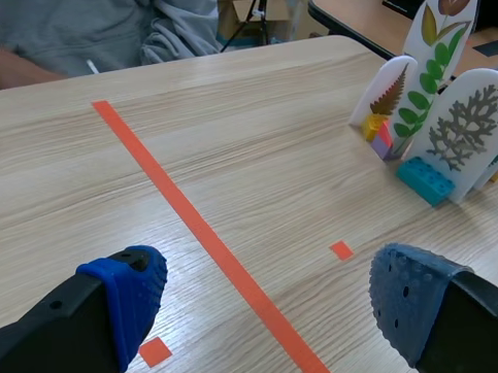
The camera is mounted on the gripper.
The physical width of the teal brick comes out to 0.037 m.
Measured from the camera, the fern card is 0.526 m away.
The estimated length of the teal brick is 0.071 m.
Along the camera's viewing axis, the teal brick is 0.496 m out.
